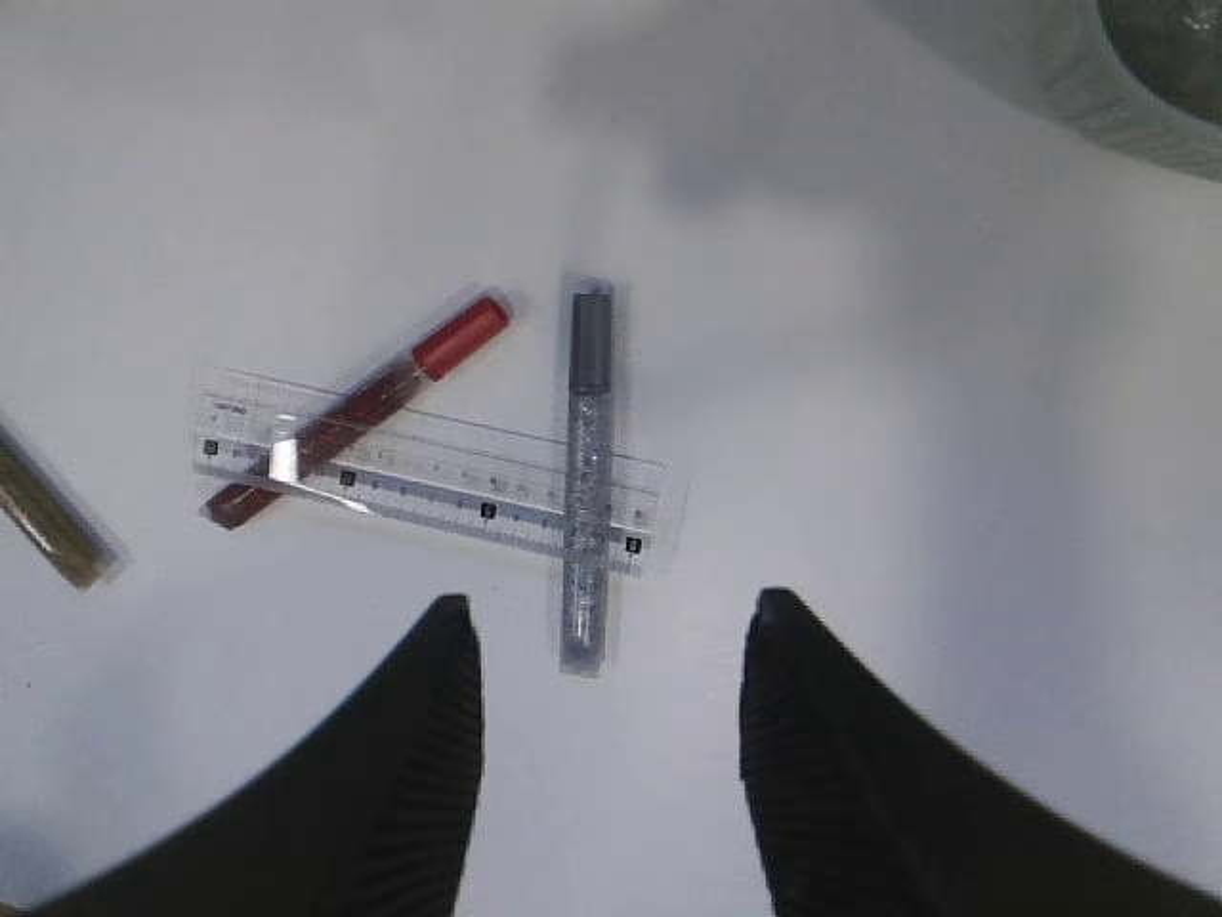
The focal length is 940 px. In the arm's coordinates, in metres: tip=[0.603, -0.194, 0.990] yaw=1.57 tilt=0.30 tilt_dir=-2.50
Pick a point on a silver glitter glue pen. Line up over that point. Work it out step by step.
Silver glitter glue pen: pixel (592, 411)
Spot straight below the gripper: (703, 393)
Gap right in the image ≈ -0.035 m
Gap up in the image ≈ -0.006 m
Image right, in the arm's axes = (cos(yaw), sin(yaw)) = (cos(1.57), sin(1.57)) = (0.001, 1.000)
Image up, in the arm's axes = (-sin(yaw), cos(yaw)) = (-1.000, 0.001)
Move = gap right × image right + gap up × image up = -0.035 × (0.001, 1.000) + (-0.006) × (-1.000, 0.001) = (0.006, -0.035) m
New position = tip + move = (0.603, -0.194) + (0.006, -0.035) = (0.609, -0.229) m
Length of the move = √(0.006² + (-0.035)²) = 0.036 m
Lined up before the move (within 0.02 m)? 0.036 ≥ 0.02, so no
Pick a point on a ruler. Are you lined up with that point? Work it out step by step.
Ruler: pixel (482, 482)
Spot straight below the gripper: (703, 393)
Gap right in the image ≈ -0.073 m
Gap up in the image ≈ -0.030 m
Image right, in the arm's axes = (cos(yaw), sin(yaw)) = (cos(1.57), sin(1.57)) = (0.001, 1.000)
Image up, in the arm's axes = (-sin(yaw), cos(yaw)) = (-1.000, 0.001)
Move = gap right × image right + gap up × image up = -0.073 × (0.001, 1.000) + (-0.030) × (-1.000, 0.001) = (0.030, -0.073) m
New position = tip + move = (0.603, -0.194) + (0.030, -0.073) = (0.633, -0.267) m
Length of the move = √(0.030² + (-0.073)²) = 0.079 m
Lined up (within 0.02 m)? 0.079 ≥ 0.02, so no
